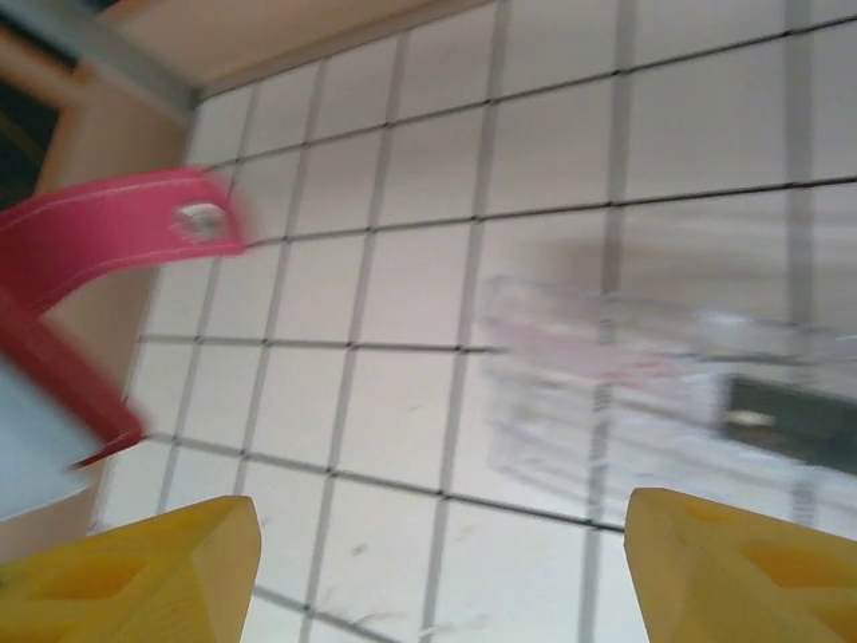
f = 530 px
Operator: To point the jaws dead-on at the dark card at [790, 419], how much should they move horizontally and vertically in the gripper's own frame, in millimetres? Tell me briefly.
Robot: Go 140mm to the right and 52mm down.
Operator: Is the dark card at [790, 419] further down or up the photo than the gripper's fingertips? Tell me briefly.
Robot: In the photo, the dark card at [790, 419] appears further up.
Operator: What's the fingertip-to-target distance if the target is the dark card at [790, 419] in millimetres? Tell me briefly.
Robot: The fingertips are 180mm from the dark card at [790, 419].
